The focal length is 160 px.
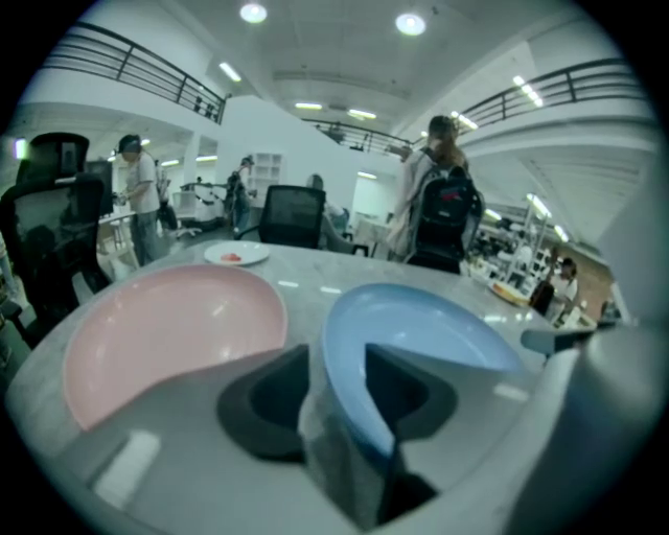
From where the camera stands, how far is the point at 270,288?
190mm

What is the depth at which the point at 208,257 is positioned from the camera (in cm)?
28.2

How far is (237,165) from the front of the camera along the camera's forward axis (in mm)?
3023

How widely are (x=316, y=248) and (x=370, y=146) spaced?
557.5cm

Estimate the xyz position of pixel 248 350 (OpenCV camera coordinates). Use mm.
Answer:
(-93, 87, 142)

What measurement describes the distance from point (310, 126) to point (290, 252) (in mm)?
4188

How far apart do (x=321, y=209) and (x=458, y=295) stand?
1.052 metres

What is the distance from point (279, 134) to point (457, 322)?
4.467m

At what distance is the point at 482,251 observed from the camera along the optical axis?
6.168 feet

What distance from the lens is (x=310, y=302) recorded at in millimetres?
236

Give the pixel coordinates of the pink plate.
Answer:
(158, 335)

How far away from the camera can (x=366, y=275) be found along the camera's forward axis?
364 mm

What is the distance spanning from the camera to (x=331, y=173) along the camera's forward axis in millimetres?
3475

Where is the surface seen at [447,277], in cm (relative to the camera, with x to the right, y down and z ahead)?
(36.7, 3.0, 45.5)

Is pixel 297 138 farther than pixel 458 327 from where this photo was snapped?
Yes

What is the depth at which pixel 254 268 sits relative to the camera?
0.981 ft

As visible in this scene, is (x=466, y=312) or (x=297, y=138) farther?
(x=297, y=138)

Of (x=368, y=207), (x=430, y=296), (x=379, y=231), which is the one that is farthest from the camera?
(x=368, y=207)
